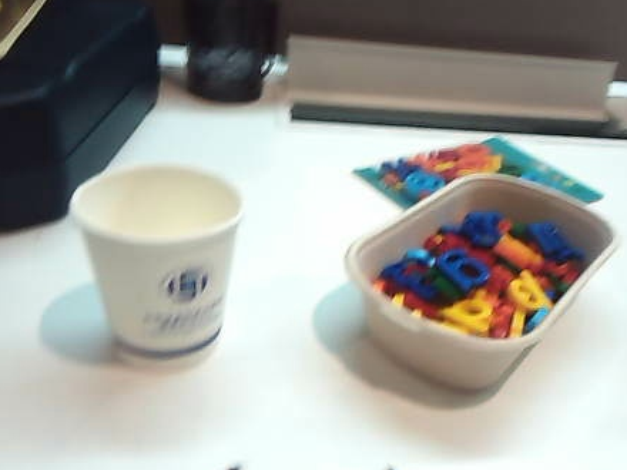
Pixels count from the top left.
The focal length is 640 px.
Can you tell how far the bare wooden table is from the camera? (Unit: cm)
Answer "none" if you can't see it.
none
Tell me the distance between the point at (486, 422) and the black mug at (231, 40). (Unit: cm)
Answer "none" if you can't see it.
Around 43.7cm.
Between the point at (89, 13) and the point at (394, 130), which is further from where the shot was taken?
The point at (394, 130).
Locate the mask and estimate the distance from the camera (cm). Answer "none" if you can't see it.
none
